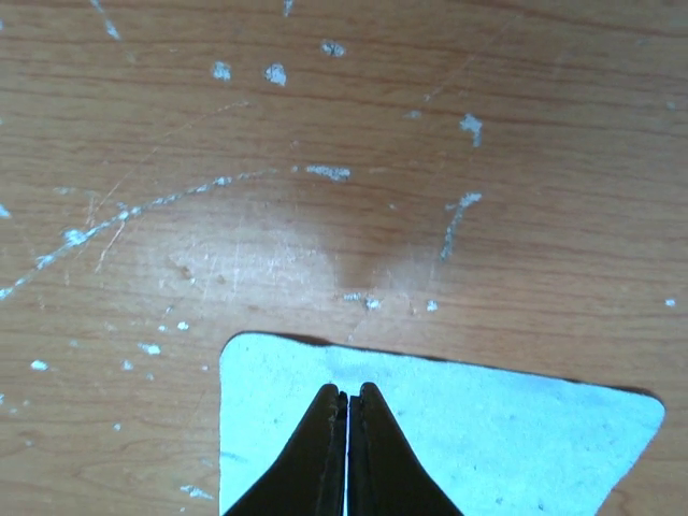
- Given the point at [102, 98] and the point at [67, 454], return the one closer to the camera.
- The point at [102, 98]
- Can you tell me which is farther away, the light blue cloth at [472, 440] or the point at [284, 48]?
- The light blue cloth at [472, 440]
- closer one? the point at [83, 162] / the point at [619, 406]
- The point at [83, 162]
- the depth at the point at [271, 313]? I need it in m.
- About 0.122 m
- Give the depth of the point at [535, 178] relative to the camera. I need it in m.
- About 0.100 m
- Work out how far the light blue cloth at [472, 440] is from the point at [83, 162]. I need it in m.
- About 0.144 m
